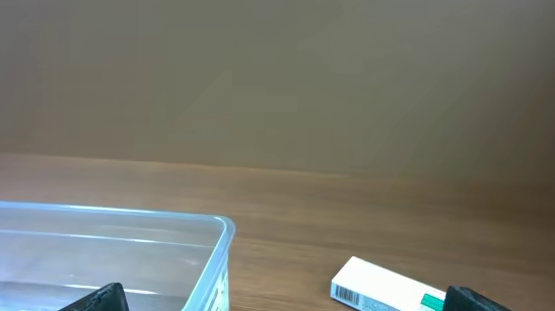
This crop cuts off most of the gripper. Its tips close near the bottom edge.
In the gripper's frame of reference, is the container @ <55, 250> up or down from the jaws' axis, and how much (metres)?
Down by 0.131m
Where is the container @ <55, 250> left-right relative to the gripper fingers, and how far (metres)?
Left by 0.244m
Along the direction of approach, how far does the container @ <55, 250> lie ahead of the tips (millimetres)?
197mm
